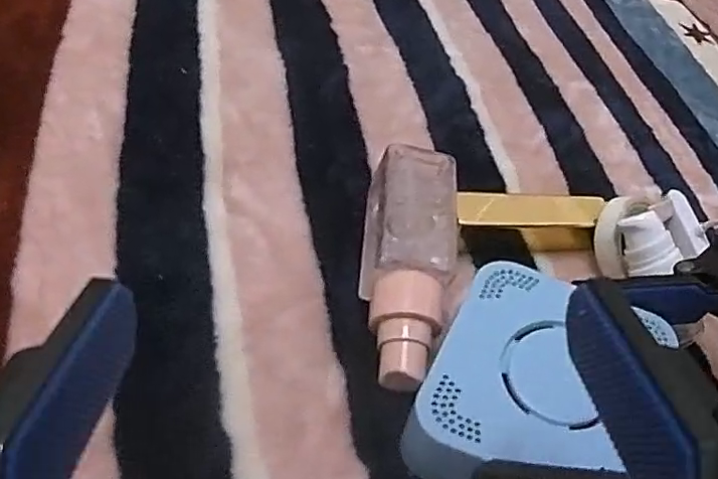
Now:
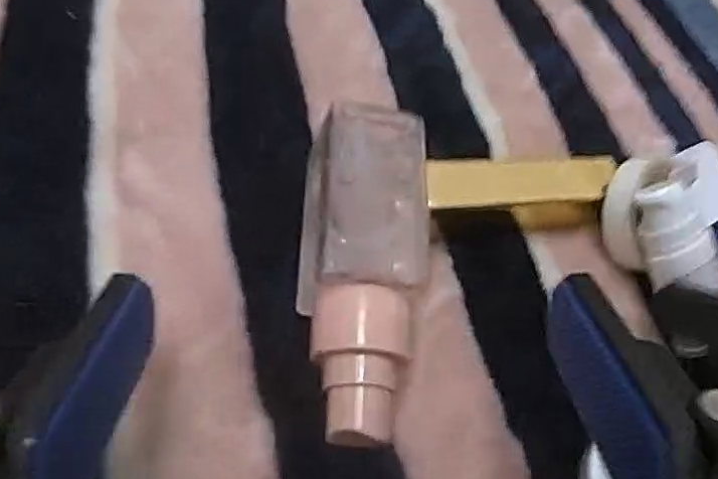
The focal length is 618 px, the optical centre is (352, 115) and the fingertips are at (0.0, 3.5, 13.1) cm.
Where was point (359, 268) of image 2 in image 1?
[407, 258]
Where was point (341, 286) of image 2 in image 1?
[393, 271]
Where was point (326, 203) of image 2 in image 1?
[382, 217]
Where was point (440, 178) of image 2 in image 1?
[468, 204]
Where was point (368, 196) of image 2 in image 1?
[414, 212]
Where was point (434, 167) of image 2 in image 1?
[463, 196]
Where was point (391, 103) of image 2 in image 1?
[430, 147]
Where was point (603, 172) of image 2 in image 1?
[596, 207]
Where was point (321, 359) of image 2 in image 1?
[377, 323]
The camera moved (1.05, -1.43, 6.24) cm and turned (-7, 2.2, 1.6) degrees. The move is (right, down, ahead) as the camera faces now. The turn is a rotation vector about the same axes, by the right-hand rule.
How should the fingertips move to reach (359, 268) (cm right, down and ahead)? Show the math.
Match in image 1: (407, 258)
Lens distortion: small
Without the rotation = (407, 258) rotated by (7, -2.2, -1.6) degrees = (385, 179)
Disparity in y = 179 - 268 = -89 px
Pixels from centre = 179 - 115 = 64 px
Depth = (focal length * move down - pixels from centre * move ahead) / disparity = (618 * (-1.43) - 64 * 6.24) / (-89) = (-883.74 - 399.36) / (-89) = -1283.1 / (-89) = 14.4 cm
Right of the camera = (x - centre x) * depth / focal length = (359 - 352) * 14.4 / 618 = 0.2 cm
Down from the camera = (y - centre y) * depth / focal length = (268 - 115) * 14.4 / 618 = 3.6 cm
Offset = (right, down, depth) - fingertips = (0.2, 3.6, 14.4) - (0.0, 3.5, 13.1) = (0.2, 0.1, 1.3) cm
Between the fingers? maybe
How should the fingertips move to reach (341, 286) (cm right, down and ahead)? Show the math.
Match in image 1: (393, 271)
Lens distortion: small
Without the rotation = (393, 271) rotated by (7, -2.2, -1.6) degrees = (372, 192)
Disparity in y = 192 - 286 = -94 px
Pixels from centre = 192 - 115 = 77 px
Depth = (focal length * move down - pixels from centre * move ahead) / disparity = (618 * (-1.43) - 77 * 6.24) / (-94) = (-883.74 - 480.48) / (-94) = -1364.22 / (-94) = 14.5 cm
Right of the camera = (x - centre x) * depth / focal length = (341 - 352) * 14.5 / 618 = -0.3 cm
Down from the camera = (y - centre y) * depth / focal length = (286 - 115) * 14.5 / 618 = 4.0 cm
Offset = (right, down, depth) - fingertips = (-0.3, 4.0, 14.5) - (0.0, 3.5, 13.1) = (-0.3, 0.5, 1.4) cm
Between the fingers? maybe
